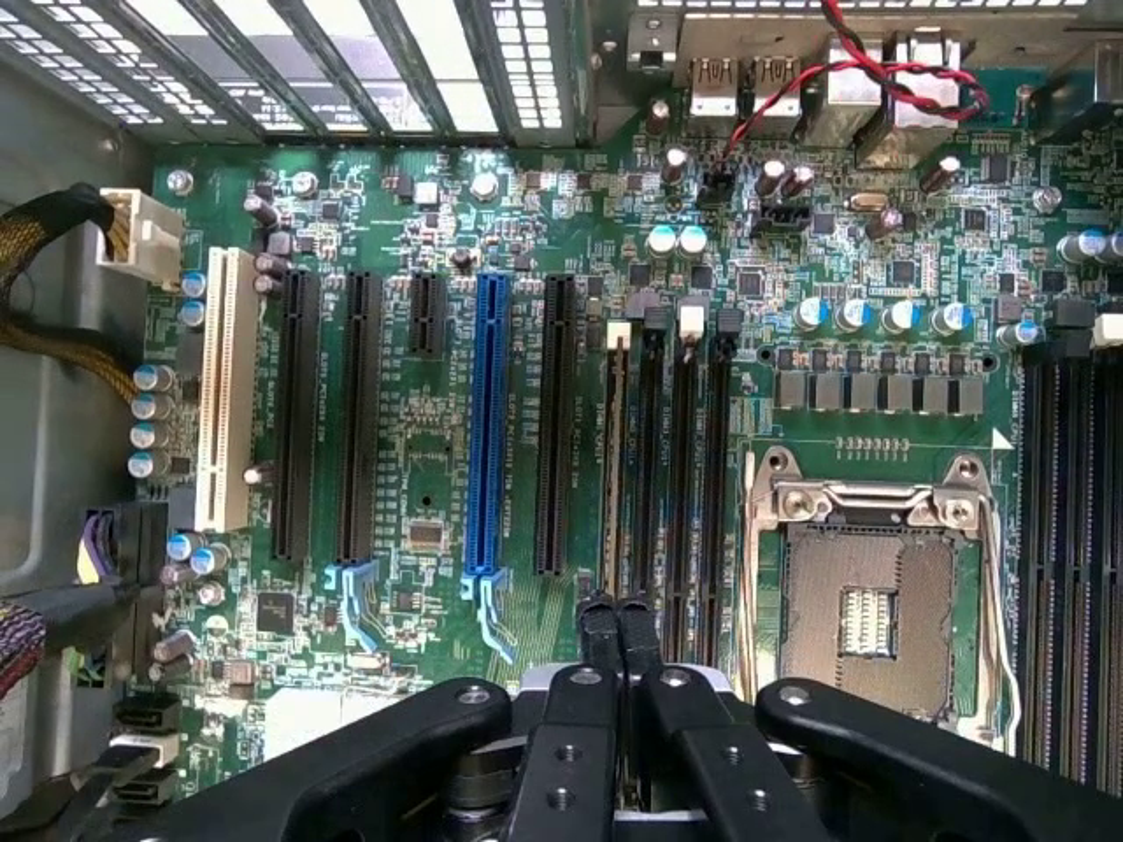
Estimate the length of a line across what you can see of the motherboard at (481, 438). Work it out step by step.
Real span ≈ 27.1 cm
Endpoints: (158, 455), (1039, 410)
Span in the image = √((1039 - 158)² + (455 - 410)²) = 882 px
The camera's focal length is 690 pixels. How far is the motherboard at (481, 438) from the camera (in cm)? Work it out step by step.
Depth = focal length × real span / span in the image = 690 × 27.1 / 882 = 21.2 cm
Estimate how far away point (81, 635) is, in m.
0.158
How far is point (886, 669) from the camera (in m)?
0.203
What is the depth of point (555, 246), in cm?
21.5
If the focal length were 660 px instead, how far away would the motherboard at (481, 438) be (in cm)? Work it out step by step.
Depth = focal length × real span / span in the image = 660 × 27.1 / 882 = 20.3 cm
